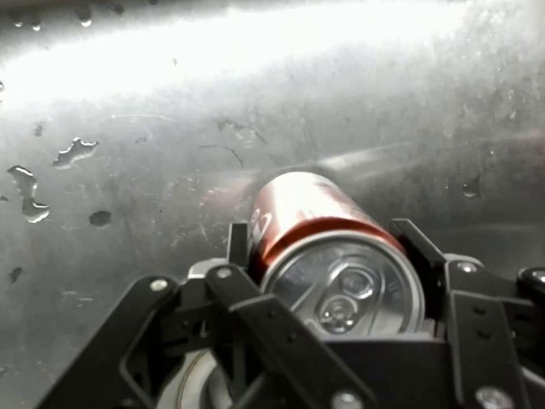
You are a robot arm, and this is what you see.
**Distance of the can at column 311, row 201 from the lens?**
About 15.7 cm

**From the camera, how far is the basin floor at column 150, row 170?**
About 21.7 cm

**please estimate depth for the point at column 409, row 384**
About 8.7 cm

**Given the point at column 440, row 353 and the point at column 298, row 88, return the one closer to the camera.**
The point at column 440, row 353

**Where along the depth axis is the point at column 154, row 46, counting from the camera?**
About 20.8 cm

